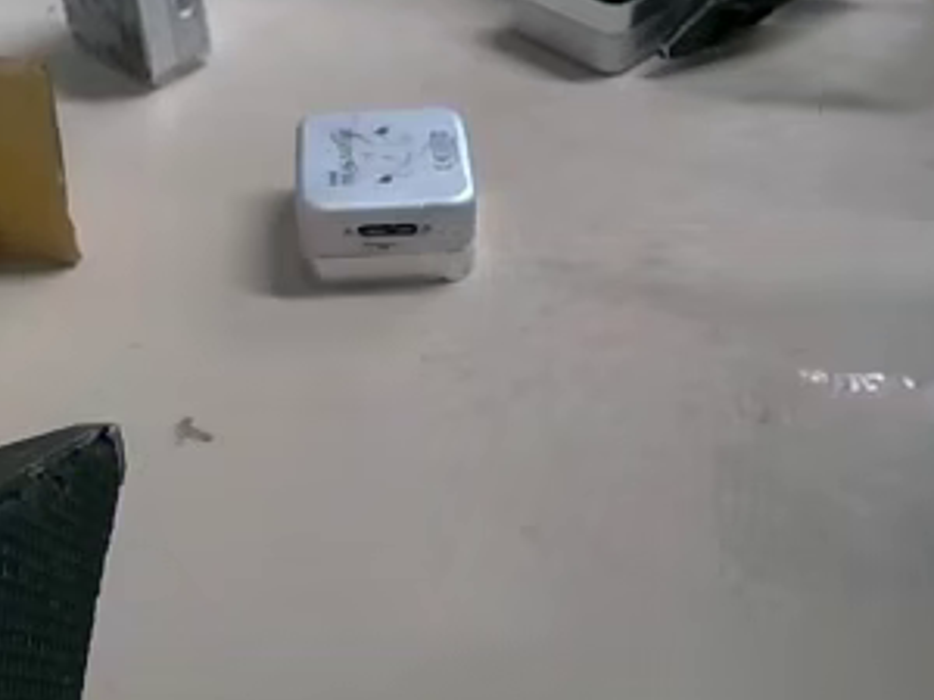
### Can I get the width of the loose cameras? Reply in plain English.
I'd say 3.9 centimeters.

